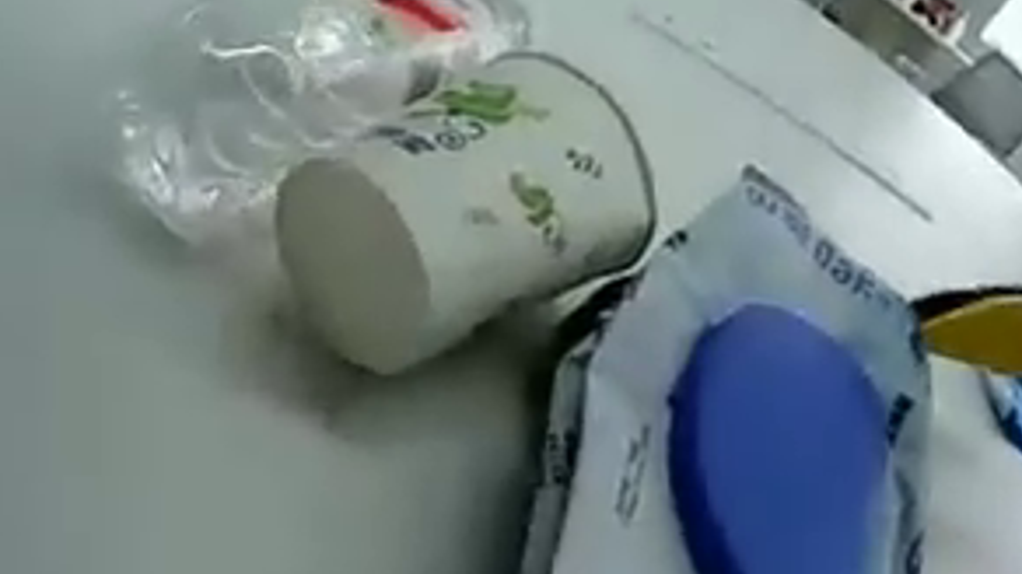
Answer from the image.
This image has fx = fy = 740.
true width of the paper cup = 5 centimeters
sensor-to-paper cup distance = 16 centimeters
